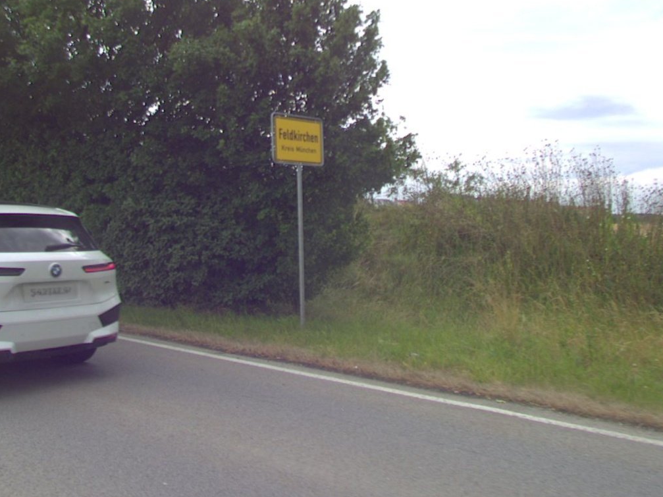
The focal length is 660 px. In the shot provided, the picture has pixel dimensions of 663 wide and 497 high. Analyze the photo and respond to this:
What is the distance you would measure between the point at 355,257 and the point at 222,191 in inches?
106

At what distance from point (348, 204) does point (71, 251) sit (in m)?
6.64

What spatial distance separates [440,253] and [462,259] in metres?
0.90

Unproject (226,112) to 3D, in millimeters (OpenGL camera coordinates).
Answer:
(-1638, 2056, -10048)

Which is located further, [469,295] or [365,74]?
[469,295]

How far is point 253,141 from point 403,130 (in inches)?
114

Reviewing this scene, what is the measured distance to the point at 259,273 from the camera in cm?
907

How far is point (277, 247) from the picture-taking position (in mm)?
10996

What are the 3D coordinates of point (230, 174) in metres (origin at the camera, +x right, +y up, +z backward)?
(-1.72, 1.23, -11.07)

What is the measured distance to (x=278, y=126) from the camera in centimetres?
1006

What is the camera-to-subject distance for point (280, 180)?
34.7 ft

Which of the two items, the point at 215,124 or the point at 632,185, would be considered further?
the point at 632,185

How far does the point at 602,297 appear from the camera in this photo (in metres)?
12.0

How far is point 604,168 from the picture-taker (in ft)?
47.2

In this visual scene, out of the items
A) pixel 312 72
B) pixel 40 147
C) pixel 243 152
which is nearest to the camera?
pixel 312 72

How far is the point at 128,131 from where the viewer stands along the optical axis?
10.9 m

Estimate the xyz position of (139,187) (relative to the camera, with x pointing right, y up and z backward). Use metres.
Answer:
(-3.19, 0.99, -10.62)

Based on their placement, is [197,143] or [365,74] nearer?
[365,74]

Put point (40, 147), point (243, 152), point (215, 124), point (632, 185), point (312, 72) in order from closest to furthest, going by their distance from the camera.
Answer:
point (312, 72) < point (243, 152) < point (215, 124) < point (40, 147) < point (632, 185)

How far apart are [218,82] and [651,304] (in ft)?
27.1

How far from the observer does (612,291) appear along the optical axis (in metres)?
12.4

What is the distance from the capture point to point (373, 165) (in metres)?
10.5

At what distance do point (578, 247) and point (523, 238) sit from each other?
1215mm
